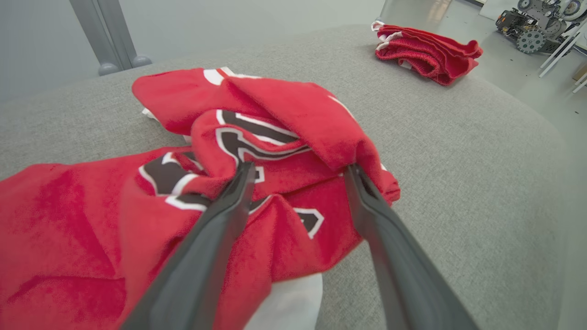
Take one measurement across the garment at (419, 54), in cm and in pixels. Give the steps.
Actual size ≈ 14.0 cm
Edge pixels: (377, 46), (475, 66)
Apparent size = √((475 - 377)² + (66 - 46)²) = 100 px
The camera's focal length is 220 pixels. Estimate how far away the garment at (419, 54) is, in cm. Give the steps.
Depth = focal length × actual size / apparent size = 220 × 14.0 / 100 = 30.8 cm
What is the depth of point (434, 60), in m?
0.320
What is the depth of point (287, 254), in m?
0.094
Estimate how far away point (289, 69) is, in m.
0.290
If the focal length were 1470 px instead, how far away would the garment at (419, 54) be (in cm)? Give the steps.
Depth = focal length × actual size / apparent size = 1470 × 14.0 / 100 = 205.8 cm
